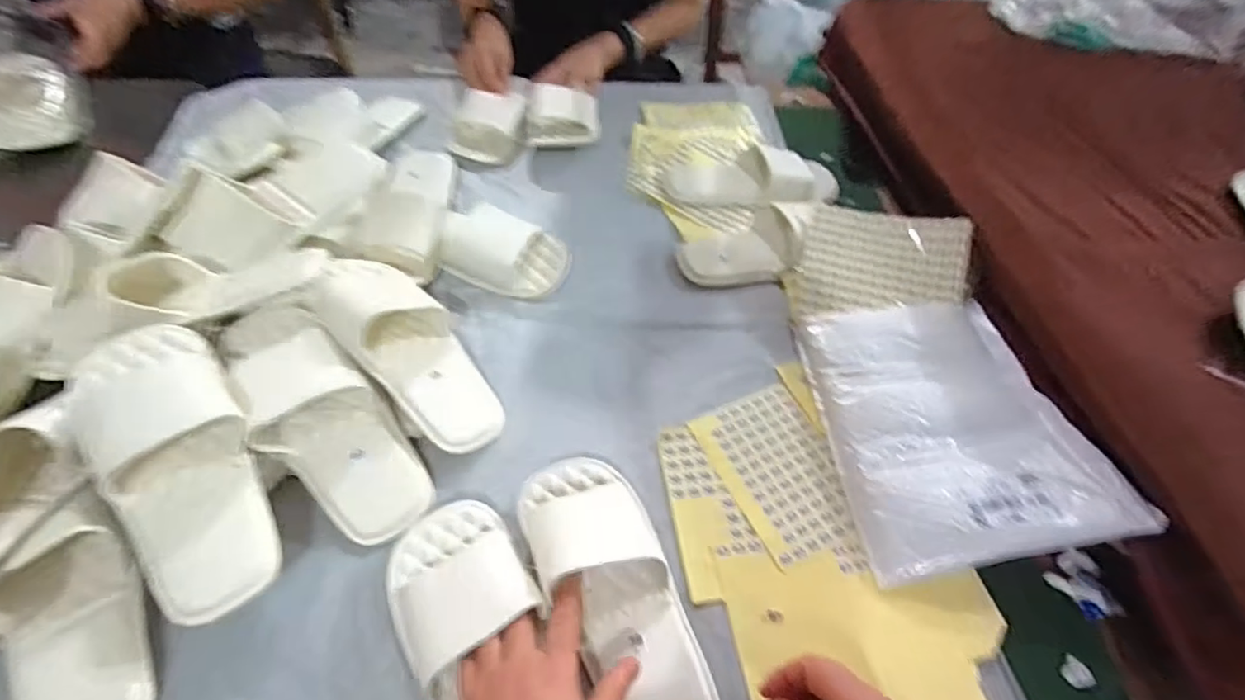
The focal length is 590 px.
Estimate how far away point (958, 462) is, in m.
0.518
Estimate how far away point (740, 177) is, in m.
0.756
